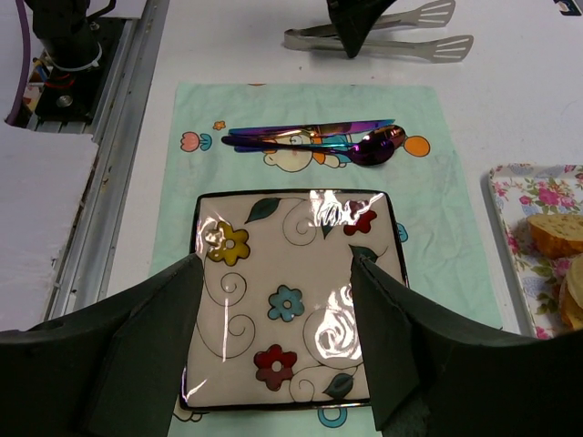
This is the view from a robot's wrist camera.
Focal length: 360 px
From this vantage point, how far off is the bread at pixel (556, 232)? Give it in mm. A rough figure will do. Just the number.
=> 354
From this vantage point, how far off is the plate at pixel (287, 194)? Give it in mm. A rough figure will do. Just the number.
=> 391
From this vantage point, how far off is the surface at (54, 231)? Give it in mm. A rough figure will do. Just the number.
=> 377
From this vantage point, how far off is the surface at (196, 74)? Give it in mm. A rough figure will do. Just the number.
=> 501
